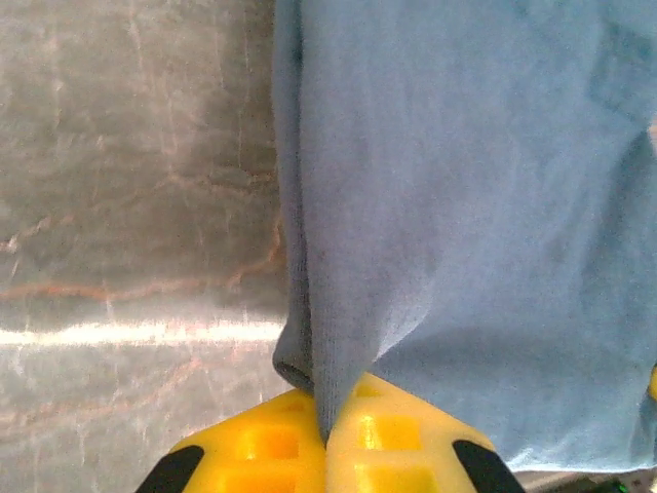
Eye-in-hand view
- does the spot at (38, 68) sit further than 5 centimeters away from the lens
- yes
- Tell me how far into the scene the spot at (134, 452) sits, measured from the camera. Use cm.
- 14.7 centimeters
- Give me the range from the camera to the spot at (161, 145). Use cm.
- 12.8 centimeters
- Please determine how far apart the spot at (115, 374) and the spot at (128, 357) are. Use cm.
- 0.7 centimeters
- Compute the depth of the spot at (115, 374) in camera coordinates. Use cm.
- 13.7 centimeters
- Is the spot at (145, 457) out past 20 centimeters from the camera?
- no
